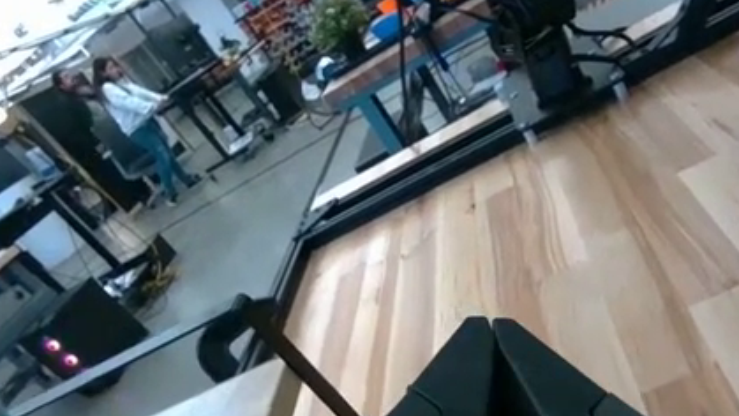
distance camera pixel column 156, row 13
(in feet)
16.8
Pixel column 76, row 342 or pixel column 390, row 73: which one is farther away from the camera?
pixel column 76, row 342
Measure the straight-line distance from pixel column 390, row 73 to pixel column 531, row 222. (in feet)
4.2
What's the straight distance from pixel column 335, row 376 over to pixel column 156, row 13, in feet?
17.1
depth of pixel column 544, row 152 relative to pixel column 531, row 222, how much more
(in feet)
0.3
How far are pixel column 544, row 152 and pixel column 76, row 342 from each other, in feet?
11.2
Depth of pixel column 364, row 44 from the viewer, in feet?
6.2
